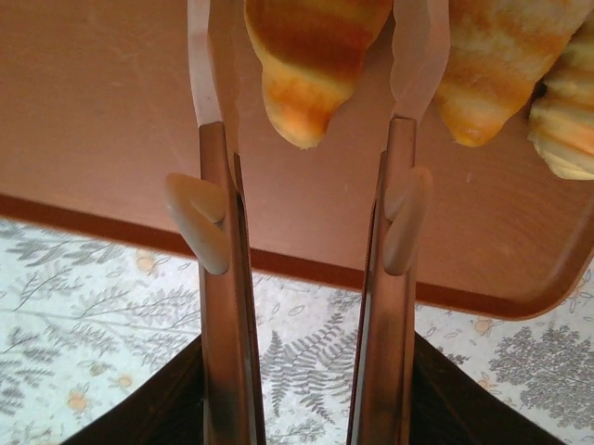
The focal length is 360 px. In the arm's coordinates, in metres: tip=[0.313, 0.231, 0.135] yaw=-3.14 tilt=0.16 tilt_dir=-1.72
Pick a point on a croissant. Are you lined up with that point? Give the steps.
Croissant: pixel (310, 74)
Spot straight below the gripper: (298, 218)
Gap right in the picture ≈ 0.006 m
Gap up in the picture ≈ 0.074 m
Picture right, in the arm's axes = (cos(yaw), sin(yaw)) = (cos(-3.14), sin(-3.14)) = (-1.000, -0.002)
Picture up, in the arm's axes = (-sin(yaw), cos(yaw)) = (0.002, -1.000)
Move = gap right × picture right + gap up × picture up = 0.006 × (-1.000, -0.002) + 0.074 × (0.002, -1.000) = (-0.006, -0.074) m
New position = tip + move = (0.313, 0.231) + (-0.006, -0.074) = (0.307, 0.157) m
Distance to move = √((-0.006)² + (-0.074)²) = 0.074 m
Lined up (within 0.02 m)? 0.074 ≥ 0.02, so no
